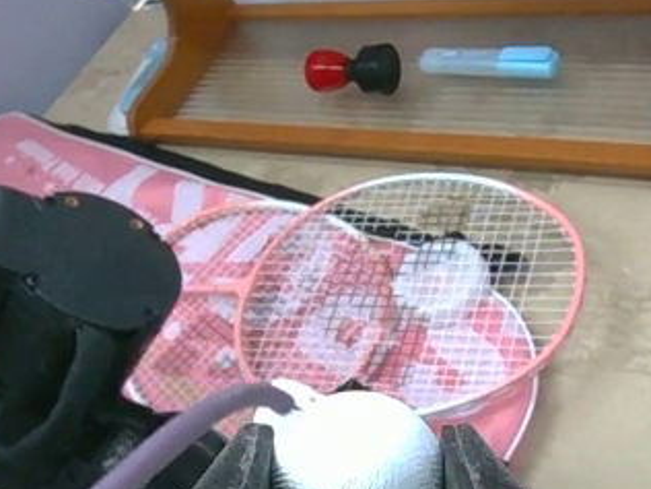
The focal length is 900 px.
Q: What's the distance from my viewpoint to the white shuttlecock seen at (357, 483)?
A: It's roughly 0.122 m from the lens.
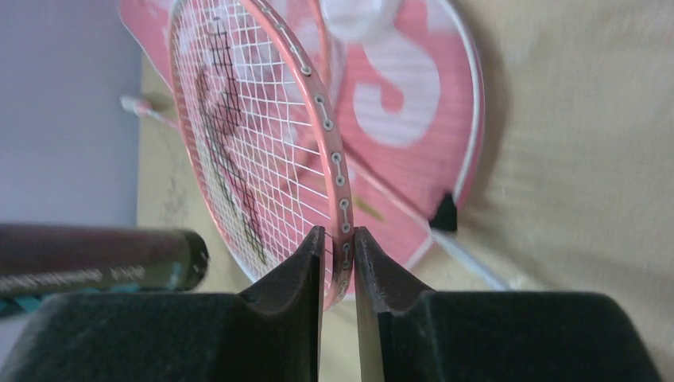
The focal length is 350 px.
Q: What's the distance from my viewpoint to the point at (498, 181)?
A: It's roughly 0.186 m from the lens.
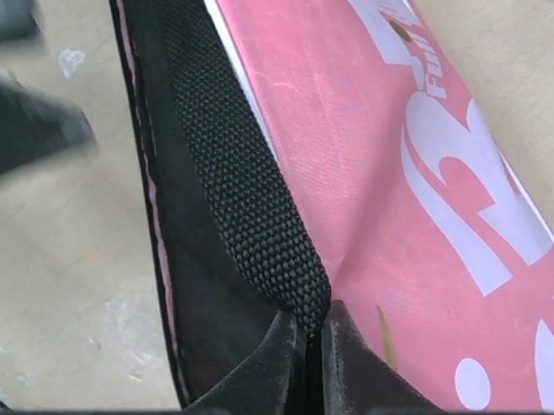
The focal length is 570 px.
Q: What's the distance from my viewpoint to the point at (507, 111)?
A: It's roughly 0.294 m from the lens.
